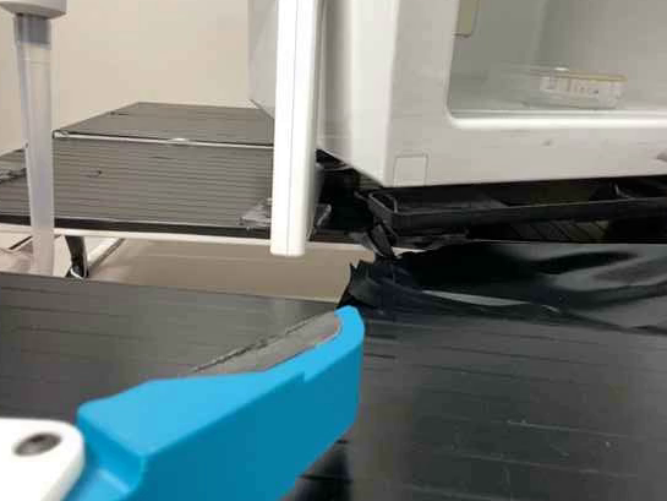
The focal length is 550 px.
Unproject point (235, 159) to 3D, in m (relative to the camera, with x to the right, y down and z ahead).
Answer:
(-0.093, -0.087, 0.531)

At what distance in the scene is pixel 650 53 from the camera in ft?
1.500

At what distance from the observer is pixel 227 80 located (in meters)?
1.070

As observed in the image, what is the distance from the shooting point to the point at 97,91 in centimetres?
108.9

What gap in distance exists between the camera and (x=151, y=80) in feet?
3.528

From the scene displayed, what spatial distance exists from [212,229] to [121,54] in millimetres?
852

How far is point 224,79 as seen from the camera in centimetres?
106.9

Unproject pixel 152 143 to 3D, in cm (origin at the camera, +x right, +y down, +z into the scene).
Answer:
(-18.4, -10.9, 57.1)

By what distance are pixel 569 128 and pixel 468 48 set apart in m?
0.310

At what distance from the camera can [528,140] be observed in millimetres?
288

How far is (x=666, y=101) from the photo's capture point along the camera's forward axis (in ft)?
1.450

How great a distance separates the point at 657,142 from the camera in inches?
12.79

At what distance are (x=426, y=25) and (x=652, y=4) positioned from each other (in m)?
0.324

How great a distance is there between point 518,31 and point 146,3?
0.731m

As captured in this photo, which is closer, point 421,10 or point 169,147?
point 421,10

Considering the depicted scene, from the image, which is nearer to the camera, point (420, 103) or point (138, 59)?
point (420, 103)

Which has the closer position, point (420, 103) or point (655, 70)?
point (420, 103)
